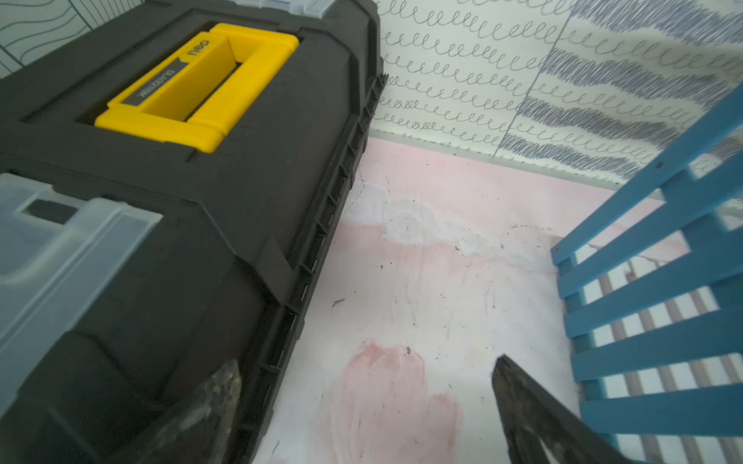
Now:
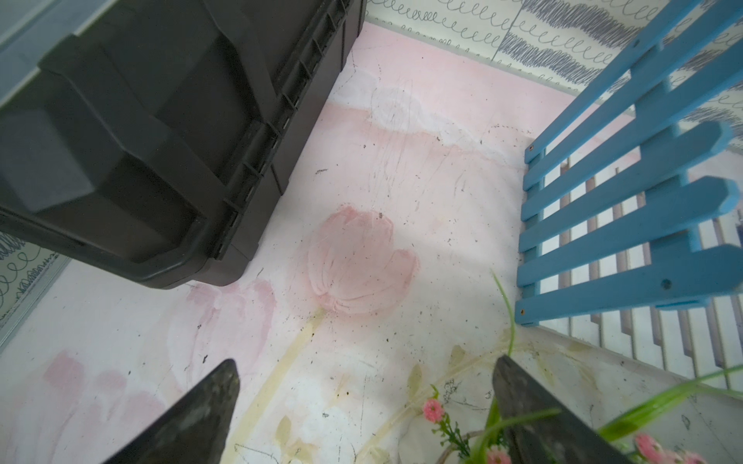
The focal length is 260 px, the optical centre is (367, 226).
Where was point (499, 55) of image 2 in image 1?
[500, 151]
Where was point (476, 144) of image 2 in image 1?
[498, 249]
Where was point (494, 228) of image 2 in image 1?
[539, 352]
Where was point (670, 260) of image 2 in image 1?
out of view
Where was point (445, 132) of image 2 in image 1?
[463, 240]
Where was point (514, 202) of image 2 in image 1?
[554, 314]
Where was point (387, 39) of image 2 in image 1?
[391, 151]
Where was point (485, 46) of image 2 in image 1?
[485, 145]
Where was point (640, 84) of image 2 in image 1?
[683, 212]
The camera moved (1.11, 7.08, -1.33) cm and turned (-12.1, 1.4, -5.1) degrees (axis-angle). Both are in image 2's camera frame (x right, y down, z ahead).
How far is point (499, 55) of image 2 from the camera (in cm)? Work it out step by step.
In image 1: (500, 151)
Lens distortion: small, but non-square pixels can throw off triangulation
Estimated depth ~ 40.4 cm
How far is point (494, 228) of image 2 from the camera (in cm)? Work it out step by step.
In image 1: (539, 352)
Lens distortion: small, but non-square pixels can throw off triangulation
Estimated depth ~ 29.1 cm
